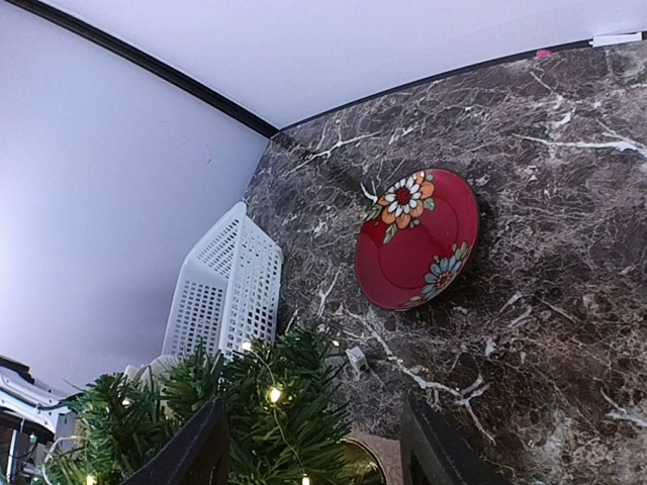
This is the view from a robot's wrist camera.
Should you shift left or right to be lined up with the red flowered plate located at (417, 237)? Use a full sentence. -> Relative to the gripper, the red flowered plate is on the right.
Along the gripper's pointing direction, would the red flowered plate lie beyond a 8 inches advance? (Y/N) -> Y
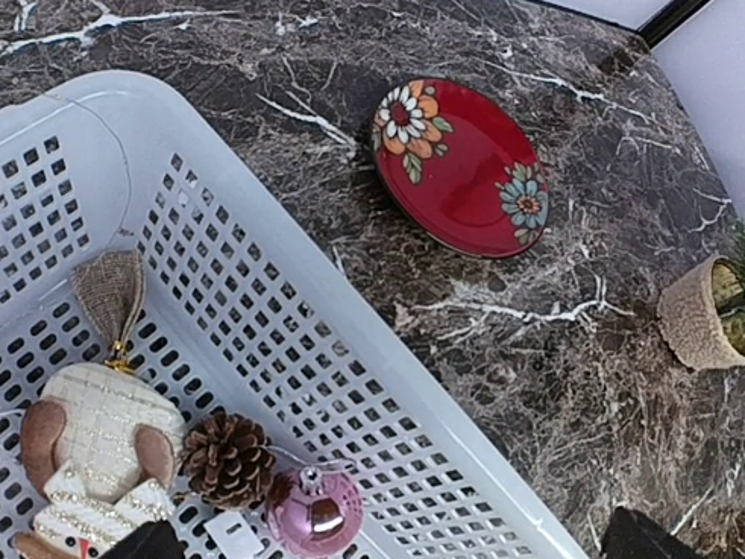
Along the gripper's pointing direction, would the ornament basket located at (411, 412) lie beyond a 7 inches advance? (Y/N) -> N
